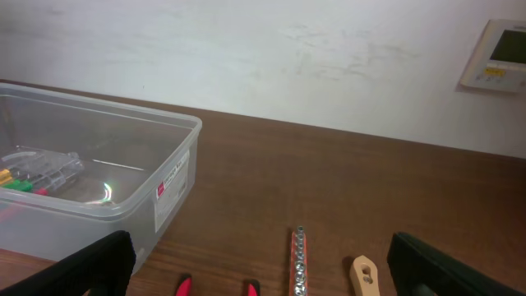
Sideways distance, fingertips to the wooden handle @ 364,271? No need to be exact.

It comes to 11 centimetres to the right.

Find the gripper-frame vertical offset from the pointing axis to the wooden handle @ 364,271. No need to be exact.

The wooden handle @ 364,271 is 17 centimetres down.

Distance of the container @ 99,155 from the lens? No need to be exact.

Somewhere near 40 centimetres.

If I wanted my jaws lined up with the container @ 99,155, how far would I slide sideways? No need to be exact.

Just about 25 centimetres to the left.

How far does the hand need to go straight ahead to be even with the wooden handle @ 364,271? No need to be exact.

About 13 centimetres.

Would you say the printed label @ 170,188 is less than 10 centimetres from the gripper's fingertips?

No.

